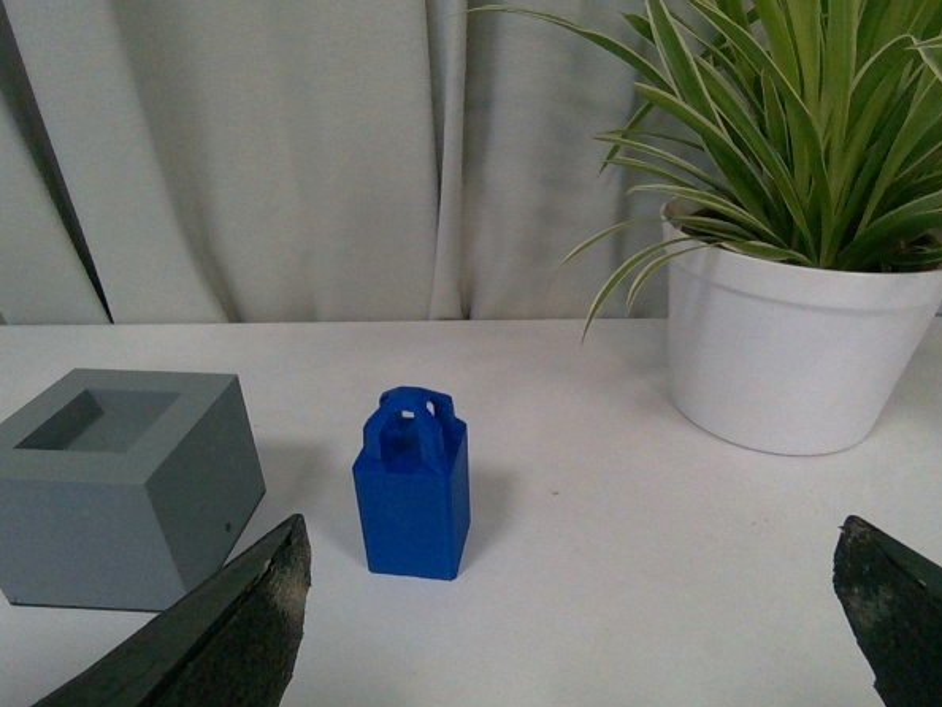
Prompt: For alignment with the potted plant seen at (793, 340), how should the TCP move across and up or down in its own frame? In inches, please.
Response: 6.1 right; 3.4 down

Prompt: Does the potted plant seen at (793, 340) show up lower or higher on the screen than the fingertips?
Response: higher

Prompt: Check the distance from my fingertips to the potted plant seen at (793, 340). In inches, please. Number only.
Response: 12.0

